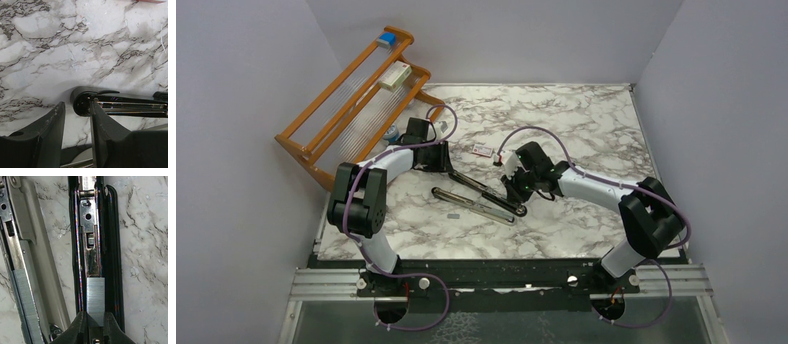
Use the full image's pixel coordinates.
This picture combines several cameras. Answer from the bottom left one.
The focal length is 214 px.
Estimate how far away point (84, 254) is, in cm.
14.7
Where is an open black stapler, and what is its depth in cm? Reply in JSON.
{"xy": [116, 244], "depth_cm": 16.5}
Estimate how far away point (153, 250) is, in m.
0.17
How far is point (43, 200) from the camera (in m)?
0.17
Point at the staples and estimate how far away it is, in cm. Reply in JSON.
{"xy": [95, 295], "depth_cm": 14.4}
